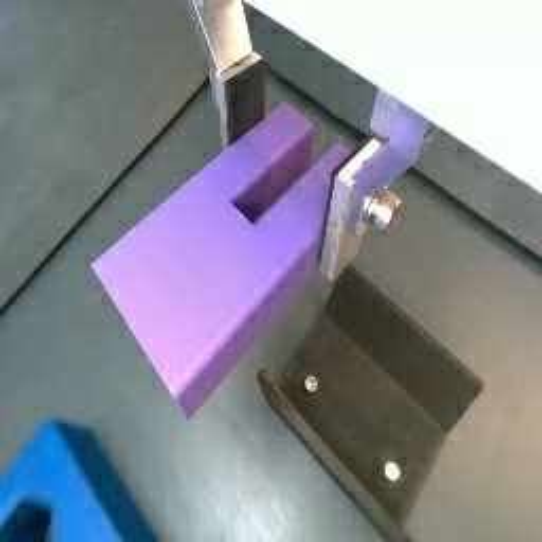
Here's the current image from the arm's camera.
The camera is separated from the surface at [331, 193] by 11.8 centimeters.
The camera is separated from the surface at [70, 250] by 35.4 centimeters.
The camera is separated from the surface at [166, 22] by 37.4 centimeters.
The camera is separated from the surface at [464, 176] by 30.9 centimeters.
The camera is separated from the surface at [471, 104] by 6.2 centimeters.
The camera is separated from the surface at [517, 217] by 29.2 centimeters.
